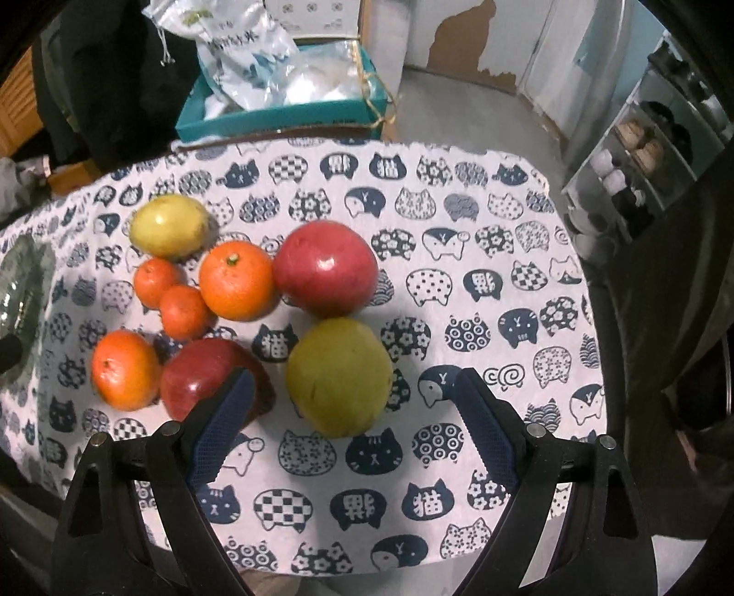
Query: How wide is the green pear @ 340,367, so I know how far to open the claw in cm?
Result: 6.4 cm
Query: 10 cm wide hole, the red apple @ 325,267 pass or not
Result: Yes
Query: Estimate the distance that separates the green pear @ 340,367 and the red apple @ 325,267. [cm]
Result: 6.1 cm
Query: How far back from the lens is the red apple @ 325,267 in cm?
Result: 17.4 cm
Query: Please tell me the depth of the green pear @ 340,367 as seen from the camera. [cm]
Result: 15.3 cm
